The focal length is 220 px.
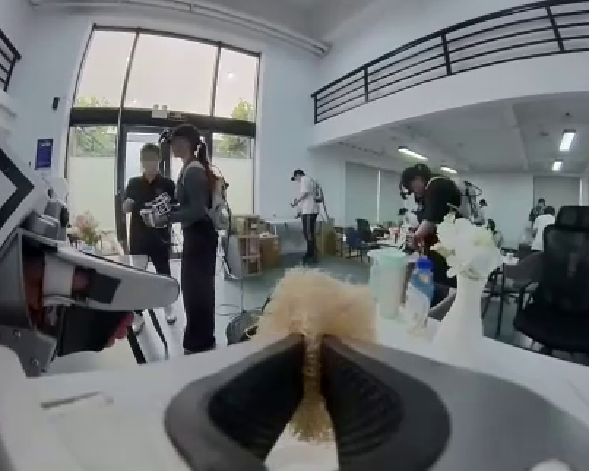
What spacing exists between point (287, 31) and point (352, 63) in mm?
1630

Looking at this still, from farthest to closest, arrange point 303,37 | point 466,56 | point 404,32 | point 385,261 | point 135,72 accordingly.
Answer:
1. point 303,37
2. point 135,72
3. point 404,32
4. point 466,56
5. point 385,261

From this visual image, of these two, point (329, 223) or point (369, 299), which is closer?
point (369, 299)

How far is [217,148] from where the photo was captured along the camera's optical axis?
4.15 metres

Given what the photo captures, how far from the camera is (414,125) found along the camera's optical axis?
338.2 centimetres

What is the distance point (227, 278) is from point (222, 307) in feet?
3.02

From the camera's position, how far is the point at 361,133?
3.82 metres

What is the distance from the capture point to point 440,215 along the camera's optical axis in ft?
4.39

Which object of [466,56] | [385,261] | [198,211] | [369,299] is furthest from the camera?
[466,56]

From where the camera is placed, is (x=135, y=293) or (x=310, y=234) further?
(x=310, y=234)

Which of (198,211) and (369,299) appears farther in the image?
(198,211)

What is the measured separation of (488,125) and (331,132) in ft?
9.85

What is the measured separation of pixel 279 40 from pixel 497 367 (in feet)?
20.19

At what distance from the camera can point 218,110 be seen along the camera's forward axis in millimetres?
4032

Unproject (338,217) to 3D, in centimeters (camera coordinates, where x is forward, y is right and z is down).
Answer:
(557.7, 112.6, -46.9)

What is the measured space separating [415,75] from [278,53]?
319.0cm

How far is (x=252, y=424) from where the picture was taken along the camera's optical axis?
0.07 m

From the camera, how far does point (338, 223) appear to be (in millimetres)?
5605

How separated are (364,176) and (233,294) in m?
4.67

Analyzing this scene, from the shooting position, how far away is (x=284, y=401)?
0.09 metres

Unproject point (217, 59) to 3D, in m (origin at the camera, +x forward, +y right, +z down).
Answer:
(3.765, -1.695, -3.646)

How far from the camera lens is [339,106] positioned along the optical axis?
4.18 m

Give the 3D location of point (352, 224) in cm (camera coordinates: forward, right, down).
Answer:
(571.0, 155.0, -28.7)
